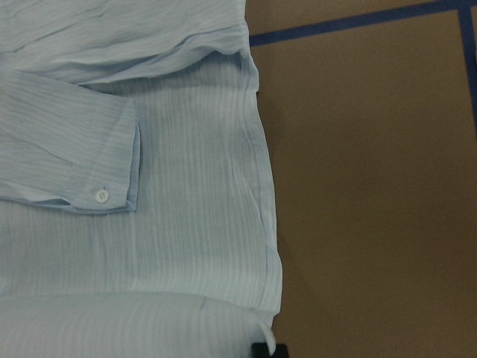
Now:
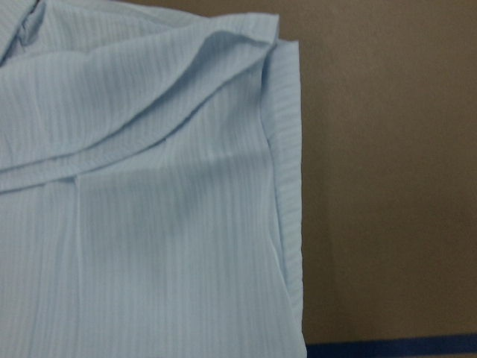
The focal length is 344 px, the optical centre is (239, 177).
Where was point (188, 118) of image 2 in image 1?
out of view
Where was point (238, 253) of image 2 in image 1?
out of view
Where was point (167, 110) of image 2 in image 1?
out of view
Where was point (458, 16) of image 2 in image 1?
out of view
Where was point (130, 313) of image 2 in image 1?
[136, 26]
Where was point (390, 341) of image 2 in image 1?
[300, 25]
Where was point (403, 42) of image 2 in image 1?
out of view
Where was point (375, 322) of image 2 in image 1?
[291, 15]
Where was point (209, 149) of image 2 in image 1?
out of view
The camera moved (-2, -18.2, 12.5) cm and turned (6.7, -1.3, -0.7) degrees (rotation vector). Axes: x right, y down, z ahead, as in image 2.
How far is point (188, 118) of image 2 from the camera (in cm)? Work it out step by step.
Match in image 1: out of view, so can't triangulate
Estimated depth ≈ 21.6 cm
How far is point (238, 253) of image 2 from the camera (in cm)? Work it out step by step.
Match in image 1: out of view, so can't triangulate
Estimated depth ≈ 19.2 cm
